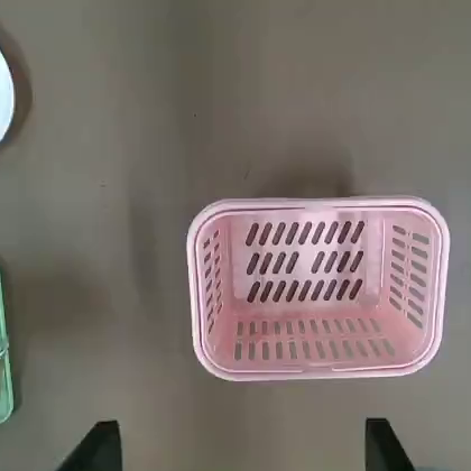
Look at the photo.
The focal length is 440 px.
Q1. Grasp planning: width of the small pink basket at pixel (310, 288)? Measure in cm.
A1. Best guess: 19.5 centimetres.

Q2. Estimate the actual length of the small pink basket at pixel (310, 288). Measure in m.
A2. Somewhere around 0.273 metres.

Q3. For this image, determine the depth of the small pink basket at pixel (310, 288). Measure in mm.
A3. 620 millimetres from the camera.

